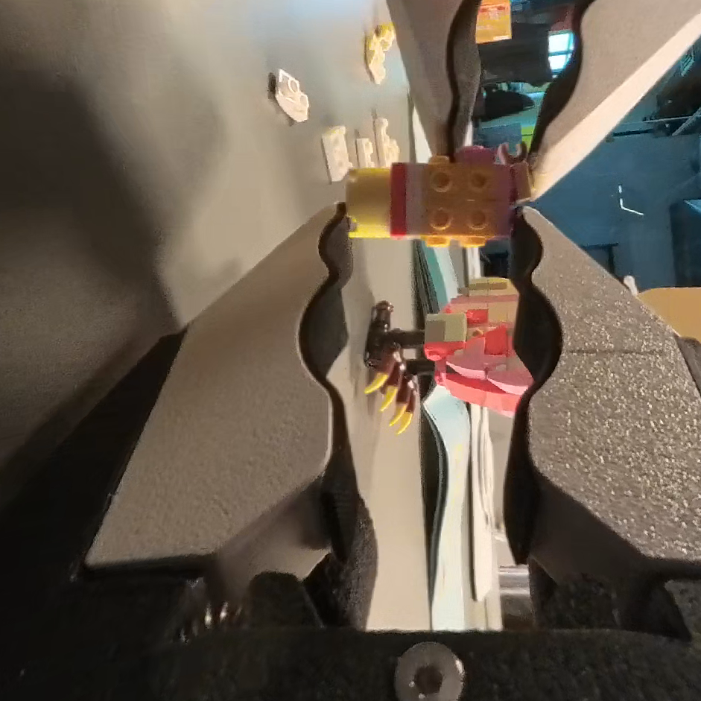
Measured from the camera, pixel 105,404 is 8.9 centimeters away.
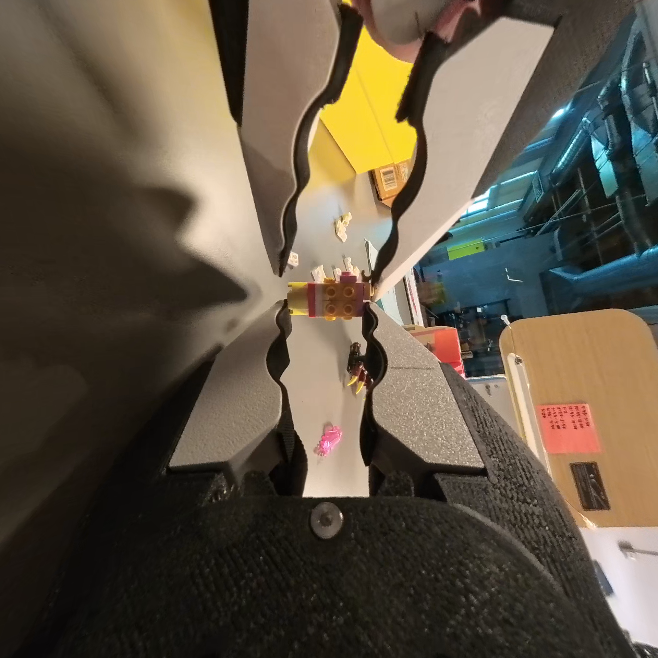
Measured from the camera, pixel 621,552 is 358.0 centimeters away.
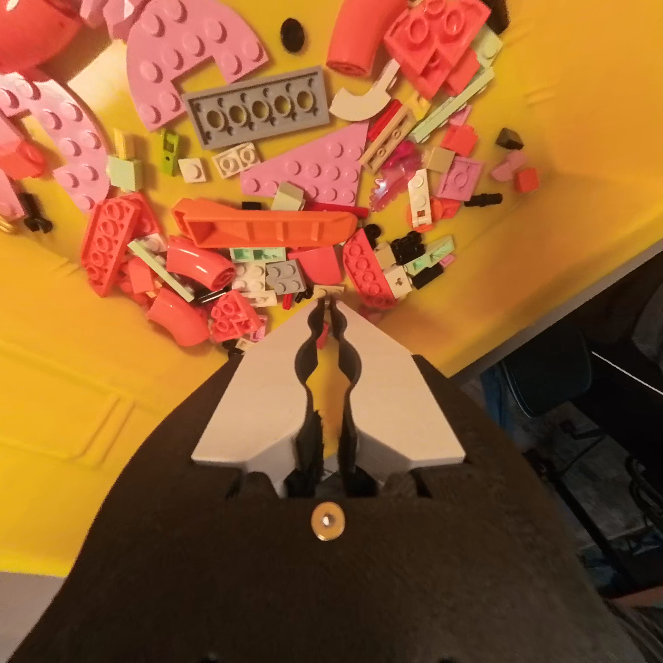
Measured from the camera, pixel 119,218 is 10.8 centimeters away.
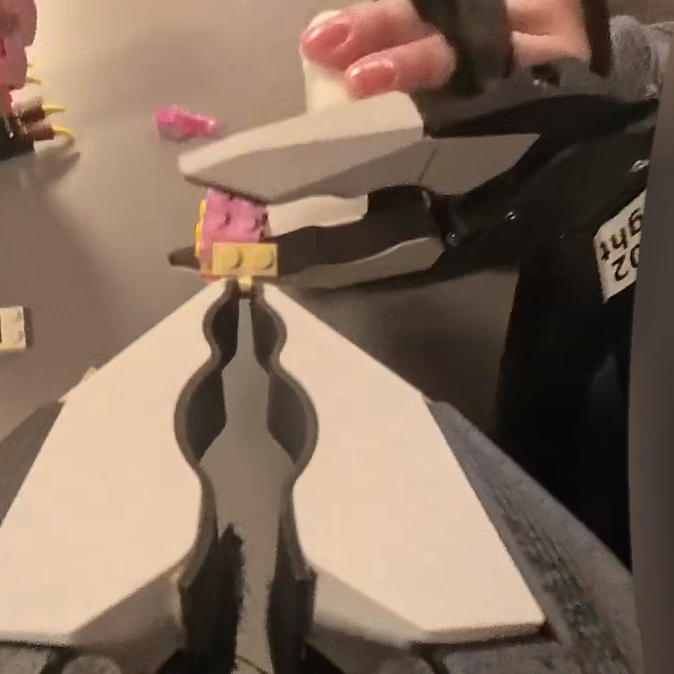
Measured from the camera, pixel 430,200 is 23.5 centimeters away.
